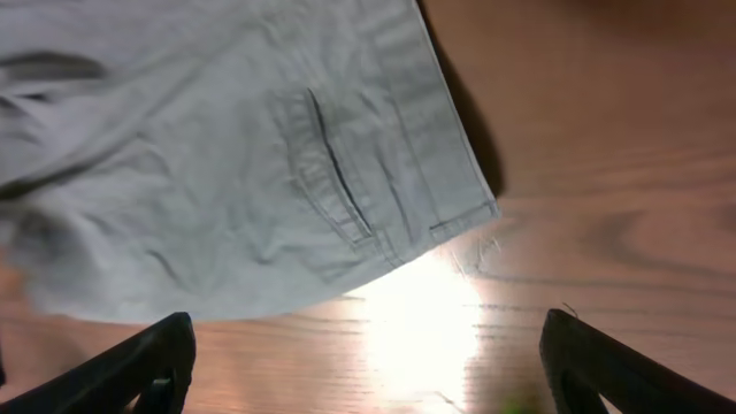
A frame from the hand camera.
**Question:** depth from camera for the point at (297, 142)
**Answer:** ~300 mm

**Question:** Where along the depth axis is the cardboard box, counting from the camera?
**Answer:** can't see any cardboard box

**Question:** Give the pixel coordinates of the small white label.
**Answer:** not found

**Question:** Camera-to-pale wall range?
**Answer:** not visible

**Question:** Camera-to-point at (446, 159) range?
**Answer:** ~256 mm

